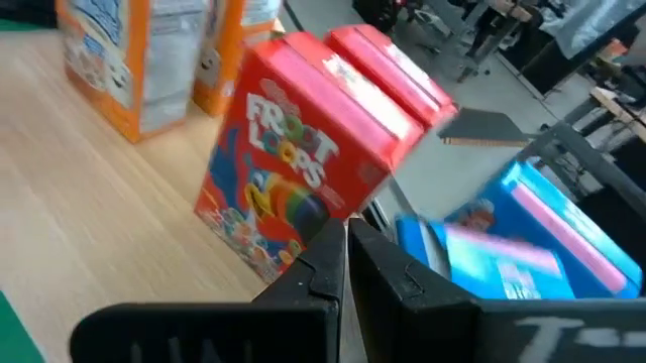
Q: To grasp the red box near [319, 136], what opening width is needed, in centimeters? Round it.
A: 7 centimeters
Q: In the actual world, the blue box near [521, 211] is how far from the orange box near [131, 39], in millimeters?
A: 204 millimeters
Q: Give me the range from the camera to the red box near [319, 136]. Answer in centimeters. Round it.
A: 13 centimeters
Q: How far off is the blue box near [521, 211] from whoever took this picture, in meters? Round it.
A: 0.14 meters
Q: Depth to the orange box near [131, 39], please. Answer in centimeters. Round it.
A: 17 centimeters
